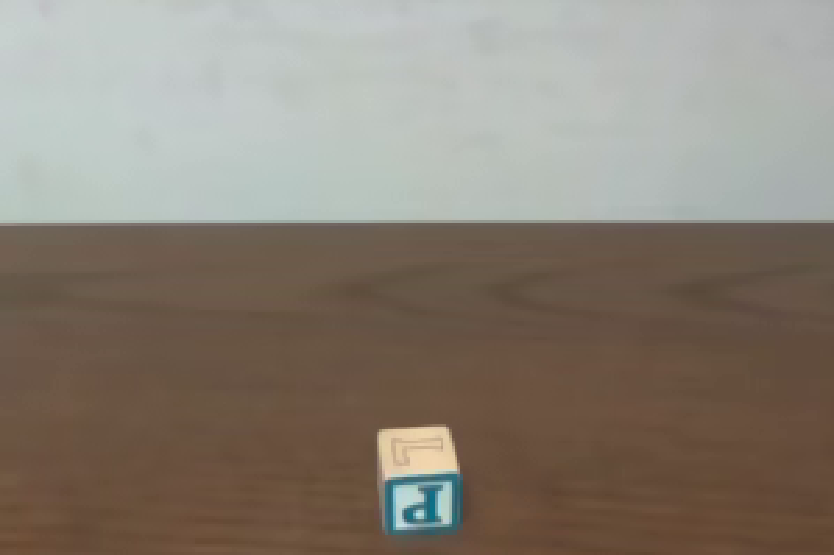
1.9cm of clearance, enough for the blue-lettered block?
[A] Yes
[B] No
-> B
